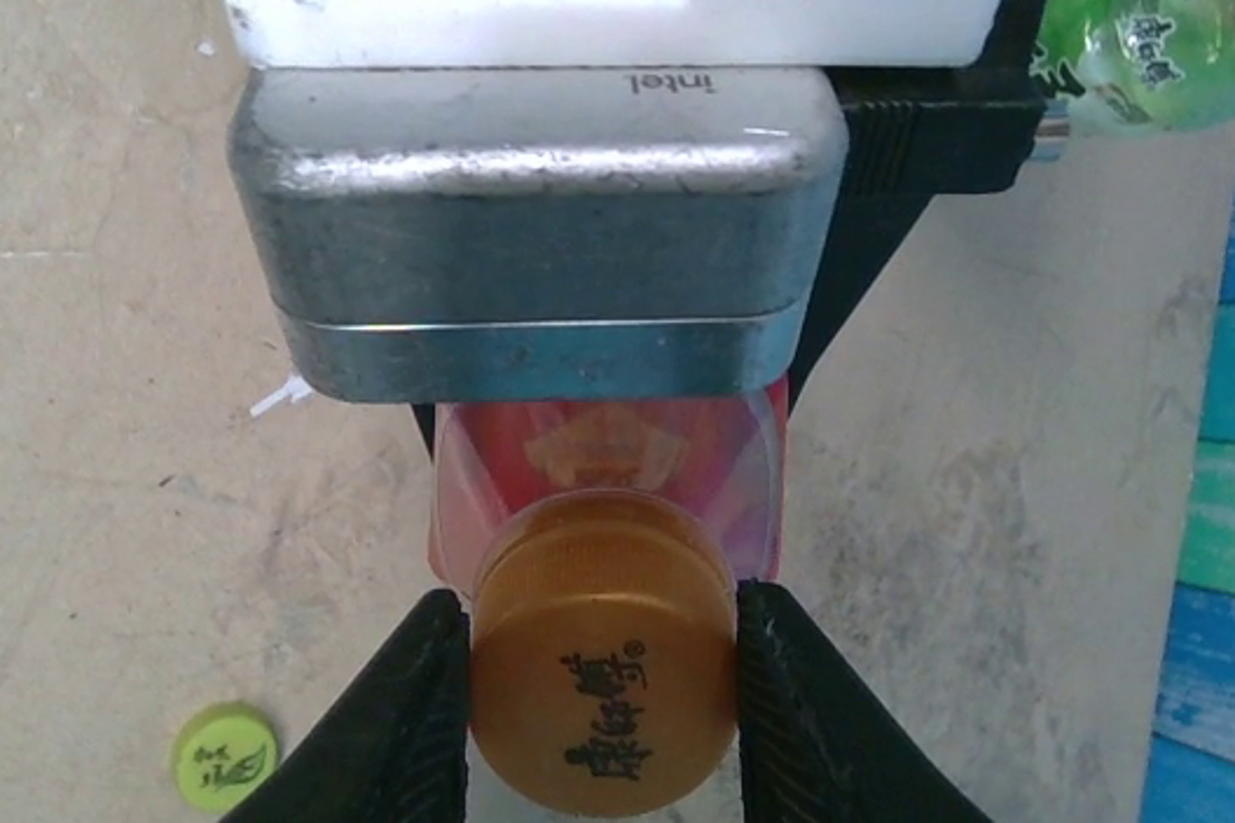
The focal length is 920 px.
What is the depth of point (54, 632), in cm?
26.4
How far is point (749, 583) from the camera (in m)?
0.09
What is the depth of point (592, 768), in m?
0.09
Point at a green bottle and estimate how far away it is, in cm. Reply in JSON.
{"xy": [1182, 22], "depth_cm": 26.3}
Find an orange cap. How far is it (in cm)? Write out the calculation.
Position in the image: (604, 618)
Opposite edges: (603, 492), (603, 814)
Span in the image = 814 - 492 = 322 px
Actual span ≈ 3.3 cm
Depth = focal length × actual span / span in the image = 920 × 3.3 / 322 = 9.4 cm
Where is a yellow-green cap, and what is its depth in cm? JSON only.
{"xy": [225, 754], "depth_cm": 27.8}
